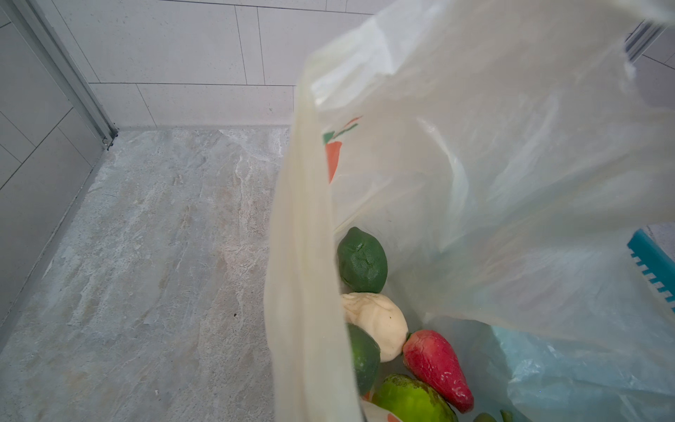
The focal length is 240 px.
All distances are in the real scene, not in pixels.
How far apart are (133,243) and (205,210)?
0.10m

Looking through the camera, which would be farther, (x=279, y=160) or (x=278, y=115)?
(x=278, y=115)

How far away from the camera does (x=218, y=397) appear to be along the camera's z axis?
0.792ft

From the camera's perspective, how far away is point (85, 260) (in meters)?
0.31

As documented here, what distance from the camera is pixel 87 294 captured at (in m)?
0.29

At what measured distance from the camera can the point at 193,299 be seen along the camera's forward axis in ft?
0.96

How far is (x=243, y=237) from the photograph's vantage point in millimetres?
349

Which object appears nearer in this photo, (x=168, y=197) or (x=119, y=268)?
(x=119, y=268)

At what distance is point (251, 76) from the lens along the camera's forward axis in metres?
0.49

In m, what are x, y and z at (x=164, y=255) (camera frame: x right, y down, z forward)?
(-0.226, 0.046, 0.323)

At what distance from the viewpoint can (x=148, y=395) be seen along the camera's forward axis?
0.24 metres

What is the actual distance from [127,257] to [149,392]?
166 millimetres

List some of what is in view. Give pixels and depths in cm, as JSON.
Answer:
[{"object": "small red fruit", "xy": [435, 368], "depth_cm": 20.1}]

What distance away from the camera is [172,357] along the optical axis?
25.7cm

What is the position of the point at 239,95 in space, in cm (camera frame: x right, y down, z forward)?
(-19.2, -24.9, 50.5)

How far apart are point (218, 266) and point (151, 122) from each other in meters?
0.38

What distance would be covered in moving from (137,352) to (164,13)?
1.627 ft

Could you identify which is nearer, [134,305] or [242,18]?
[134,305]
